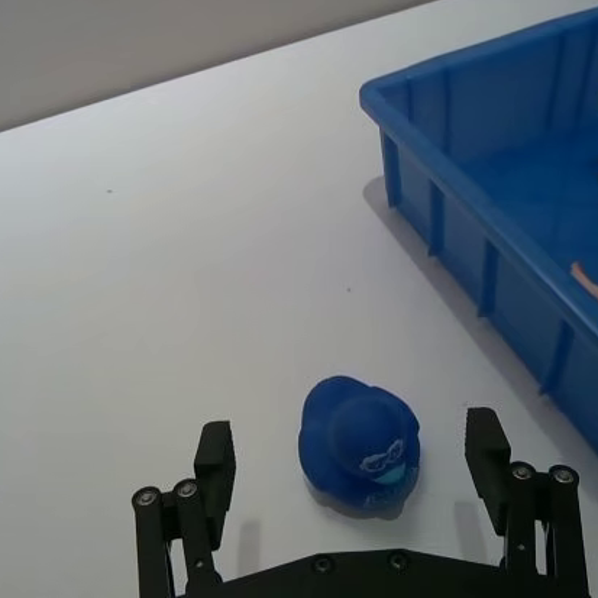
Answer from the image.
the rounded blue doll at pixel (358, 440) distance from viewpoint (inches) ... 7.5
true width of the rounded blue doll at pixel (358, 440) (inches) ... 1.8
